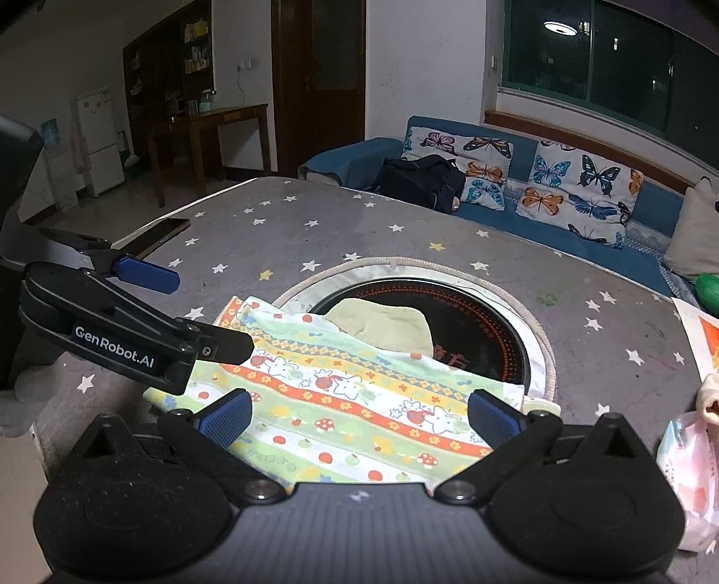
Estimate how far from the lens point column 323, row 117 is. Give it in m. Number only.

2.362

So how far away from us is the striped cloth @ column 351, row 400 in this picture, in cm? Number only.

24.2

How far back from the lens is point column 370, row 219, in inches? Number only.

21.8

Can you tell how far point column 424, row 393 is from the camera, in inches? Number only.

10.0

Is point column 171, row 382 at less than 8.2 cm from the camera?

no

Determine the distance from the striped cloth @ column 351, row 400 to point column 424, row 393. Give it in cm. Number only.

5.8

